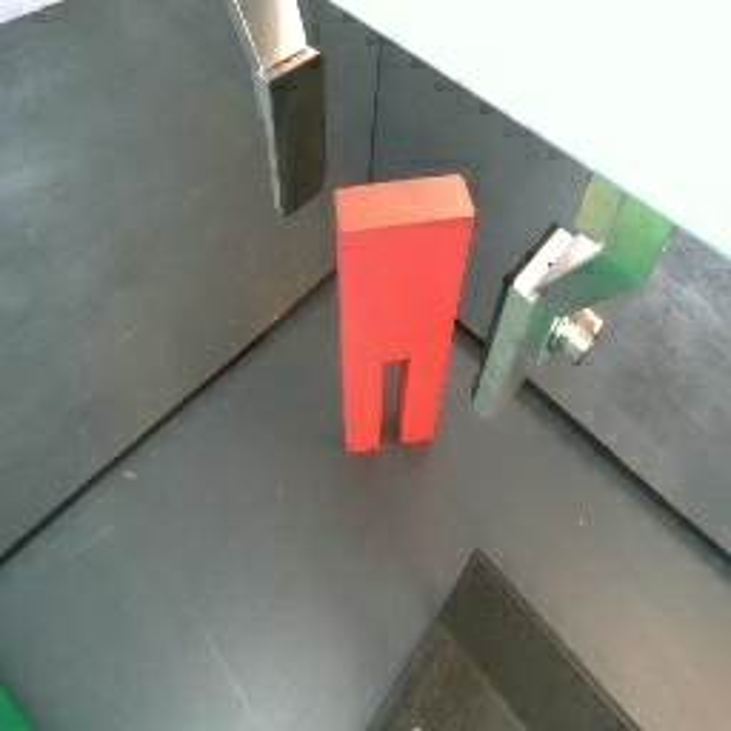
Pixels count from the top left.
Depth to the spot at (155, 469), please. Report lengths in mm. Tell me briefly. Roughly 314 mm from the viewpoint.
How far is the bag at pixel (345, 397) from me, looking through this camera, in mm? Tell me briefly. I don't see any bag in this image.
Point to the dark worktop. (204, 543)
